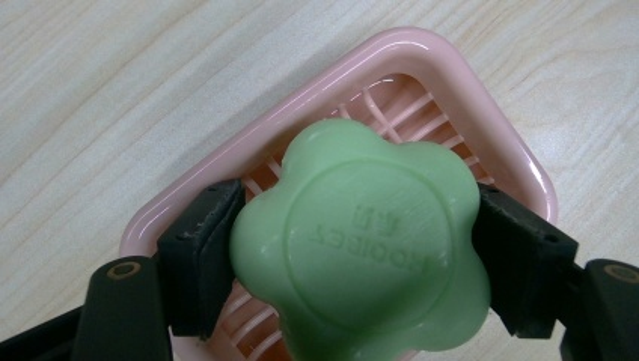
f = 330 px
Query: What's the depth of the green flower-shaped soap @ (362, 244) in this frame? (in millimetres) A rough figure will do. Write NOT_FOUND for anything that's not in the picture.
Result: 72 mm
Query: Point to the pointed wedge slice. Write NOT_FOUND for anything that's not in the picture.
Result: NOT_FOUND
